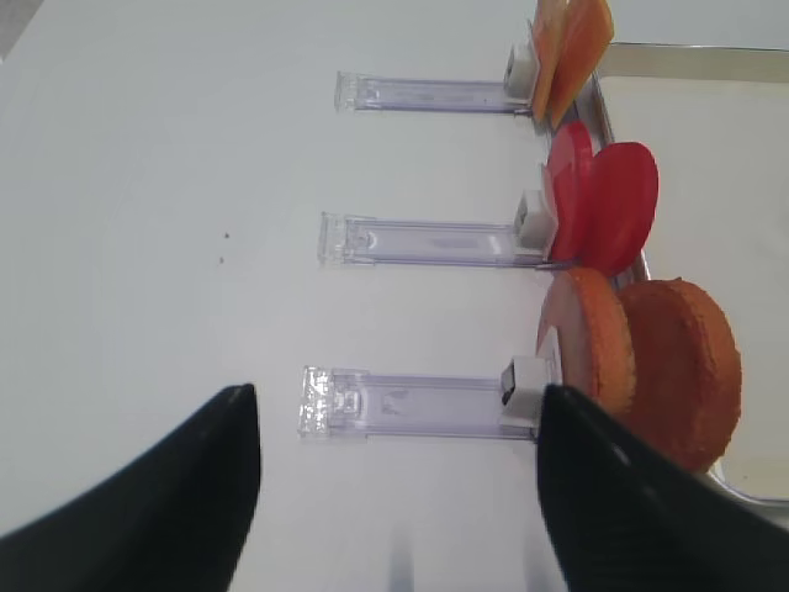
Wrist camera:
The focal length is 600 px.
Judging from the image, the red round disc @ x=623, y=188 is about 3.0 in long.
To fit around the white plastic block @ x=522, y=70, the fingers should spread 1.0 in.
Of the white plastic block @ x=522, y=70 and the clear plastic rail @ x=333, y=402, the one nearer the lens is the clear plastic rail.
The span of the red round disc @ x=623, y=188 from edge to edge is 1.4 in.
